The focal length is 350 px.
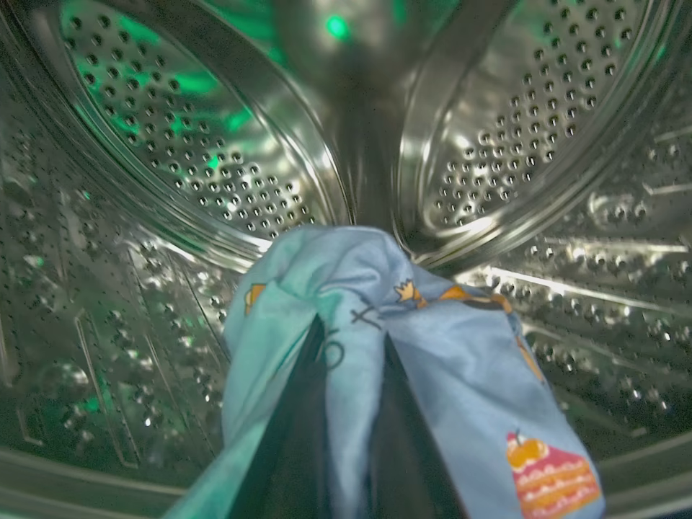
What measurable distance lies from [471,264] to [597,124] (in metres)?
0.143

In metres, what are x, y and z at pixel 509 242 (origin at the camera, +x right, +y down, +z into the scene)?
(0.142, -0.014, 0.303)

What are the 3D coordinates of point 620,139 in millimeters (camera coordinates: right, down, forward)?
(197, -86, 240)

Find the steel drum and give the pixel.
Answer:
(546, 144)

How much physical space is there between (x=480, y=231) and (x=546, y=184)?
0.063m

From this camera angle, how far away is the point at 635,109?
0.229 m

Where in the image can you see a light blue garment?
[474,374]

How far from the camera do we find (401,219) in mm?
296

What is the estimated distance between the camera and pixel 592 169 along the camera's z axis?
25.7 centimetres

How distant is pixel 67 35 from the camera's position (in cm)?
21.9

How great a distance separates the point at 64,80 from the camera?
0.236 metres

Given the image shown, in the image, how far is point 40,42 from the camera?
0.716ft

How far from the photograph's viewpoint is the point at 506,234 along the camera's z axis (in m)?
0.302

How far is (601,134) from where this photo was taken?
0.807 ft
